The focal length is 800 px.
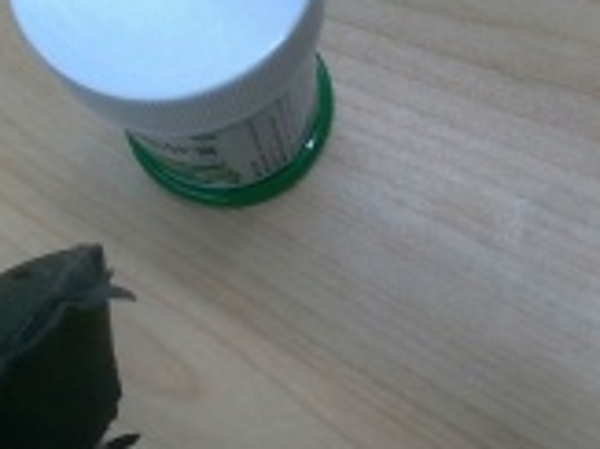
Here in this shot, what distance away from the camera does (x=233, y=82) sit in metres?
0.10

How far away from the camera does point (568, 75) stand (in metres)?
0.15

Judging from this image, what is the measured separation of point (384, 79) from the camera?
0.15 meters

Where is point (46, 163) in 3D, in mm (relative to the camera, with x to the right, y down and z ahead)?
(-47, -11, 153)

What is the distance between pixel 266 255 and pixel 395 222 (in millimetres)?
24

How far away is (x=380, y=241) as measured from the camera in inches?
5.68

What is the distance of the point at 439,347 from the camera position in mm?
139

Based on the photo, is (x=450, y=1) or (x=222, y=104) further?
(x=450, y=1)

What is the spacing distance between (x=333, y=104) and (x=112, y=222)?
0.150 ft

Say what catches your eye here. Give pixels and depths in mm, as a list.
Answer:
- jar (178,1): 100 mm

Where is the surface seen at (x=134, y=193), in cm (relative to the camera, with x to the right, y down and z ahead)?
(-3.0, -0.6, 15.0)

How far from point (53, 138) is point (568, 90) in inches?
3.83

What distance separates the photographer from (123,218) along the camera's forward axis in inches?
5.88

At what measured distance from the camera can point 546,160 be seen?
5.71 inches

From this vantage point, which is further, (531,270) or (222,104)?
(531,270)

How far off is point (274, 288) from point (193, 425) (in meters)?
0.03

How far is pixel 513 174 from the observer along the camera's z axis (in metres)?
0.14
